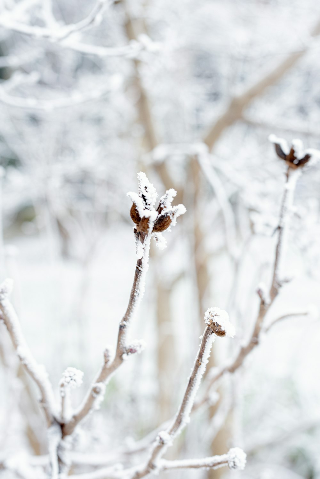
The frost-covered twig at (277, 262) is at a depth of 353 millimetres.
Of point (106, 370) and the brown seed pod cluster at (144, 221), nearest the camera position is the brown seed pod cluster at (144, 221).
In the real scene, the brown seed pod cluster at (144, 221) and the snow-covered branch at (142, 246) are separated by 16 millimetres, point to point.
Point (115, 361) appears at a camera distance of 311 millimetres.
